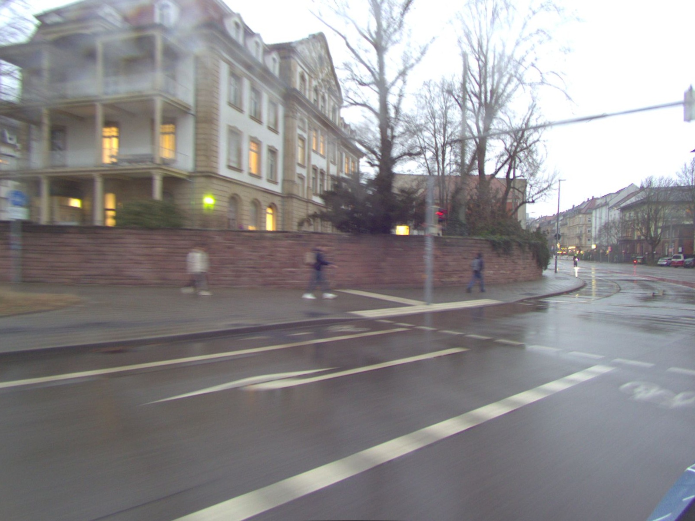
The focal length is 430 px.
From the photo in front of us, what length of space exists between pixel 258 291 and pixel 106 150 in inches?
728

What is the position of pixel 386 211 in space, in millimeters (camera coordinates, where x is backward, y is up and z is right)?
(-18164, 1978, 1647)

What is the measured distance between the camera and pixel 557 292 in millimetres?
19107

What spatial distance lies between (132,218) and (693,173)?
7264cm

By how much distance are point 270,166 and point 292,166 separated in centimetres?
223

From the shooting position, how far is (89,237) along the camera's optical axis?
1634cm

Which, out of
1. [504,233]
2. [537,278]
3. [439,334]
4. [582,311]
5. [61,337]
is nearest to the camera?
[61,337]

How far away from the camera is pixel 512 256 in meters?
24.0

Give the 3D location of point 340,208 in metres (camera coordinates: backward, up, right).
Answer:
(-17.91, 2.09, -0.29)

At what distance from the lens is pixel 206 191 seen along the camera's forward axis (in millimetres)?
28614

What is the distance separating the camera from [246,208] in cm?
3314

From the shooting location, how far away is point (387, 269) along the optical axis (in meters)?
19.0

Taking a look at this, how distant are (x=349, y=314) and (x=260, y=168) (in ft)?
86.7

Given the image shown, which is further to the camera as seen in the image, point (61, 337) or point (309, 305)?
point (309, 305)

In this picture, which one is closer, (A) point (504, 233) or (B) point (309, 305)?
(B) point (309, 305)

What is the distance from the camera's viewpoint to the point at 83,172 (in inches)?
1093

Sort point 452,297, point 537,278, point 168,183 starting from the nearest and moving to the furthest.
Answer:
point 452,297, point 537,278, point 168,183

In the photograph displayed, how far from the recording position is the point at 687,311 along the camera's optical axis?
503 inches

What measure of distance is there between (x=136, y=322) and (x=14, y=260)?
36.4ft

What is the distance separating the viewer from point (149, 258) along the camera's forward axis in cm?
1652

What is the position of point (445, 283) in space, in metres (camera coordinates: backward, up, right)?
(-20.62, -1.05, 4.72)

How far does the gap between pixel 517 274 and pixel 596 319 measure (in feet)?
47.6

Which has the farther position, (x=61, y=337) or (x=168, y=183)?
(x=168, y=183)
